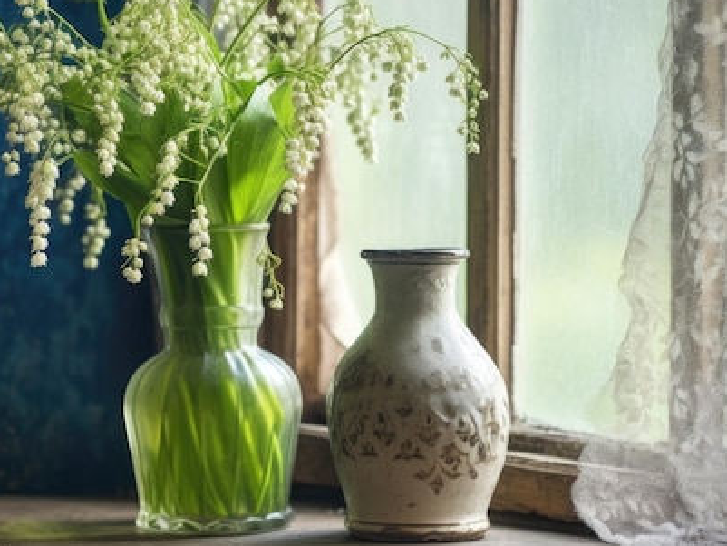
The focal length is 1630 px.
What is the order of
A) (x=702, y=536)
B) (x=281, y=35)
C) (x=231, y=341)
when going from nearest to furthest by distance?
(x=702, y=536) → (x=231, y=341) → (x=281, y=35)

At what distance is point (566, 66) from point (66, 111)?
1.96ft

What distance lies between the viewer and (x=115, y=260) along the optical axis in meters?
2.32

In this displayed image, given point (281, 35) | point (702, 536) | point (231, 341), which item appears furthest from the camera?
point (281, 35)

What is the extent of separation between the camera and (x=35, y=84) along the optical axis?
1.74m

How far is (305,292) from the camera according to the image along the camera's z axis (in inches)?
88.5

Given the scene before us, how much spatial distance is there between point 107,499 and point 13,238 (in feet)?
1.28

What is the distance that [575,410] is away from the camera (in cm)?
195

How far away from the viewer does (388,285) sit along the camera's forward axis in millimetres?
1777

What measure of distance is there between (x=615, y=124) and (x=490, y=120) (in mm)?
194

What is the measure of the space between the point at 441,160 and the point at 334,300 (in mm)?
259

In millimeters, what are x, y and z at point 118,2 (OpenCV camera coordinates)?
(-356, -393, 2362)

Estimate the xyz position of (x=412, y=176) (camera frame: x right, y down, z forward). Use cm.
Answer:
(7, -13, 218)

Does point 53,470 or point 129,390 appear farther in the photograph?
point 53,470

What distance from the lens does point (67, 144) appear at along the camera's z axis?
1818mm

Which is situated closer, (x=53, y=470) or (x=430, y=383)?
(x=430, y=383)

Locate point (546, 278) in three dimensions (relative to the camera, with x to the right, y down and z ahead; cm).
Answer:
(22, 1, 199)

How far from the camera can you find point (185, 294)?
1.86 m

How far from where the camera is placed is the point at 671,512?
1.61 metres

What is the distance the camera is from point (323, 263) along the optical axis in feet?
7.39

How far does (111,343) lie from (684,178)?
41.5 inches

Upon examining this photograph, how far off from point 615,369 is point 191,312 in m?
0.51

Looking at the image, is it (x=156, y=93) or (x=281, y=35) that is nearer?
(x=156, y=93)
